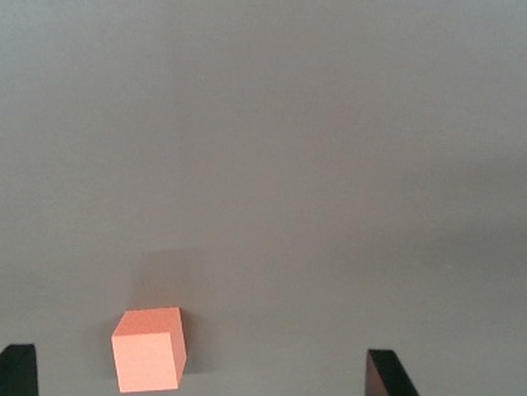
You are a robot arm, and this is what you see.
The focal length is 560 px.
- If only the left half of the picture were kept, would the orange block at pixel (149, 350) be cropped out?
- No.
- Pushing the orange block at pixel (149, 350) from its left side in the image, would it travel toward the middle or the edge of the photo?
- The middle.
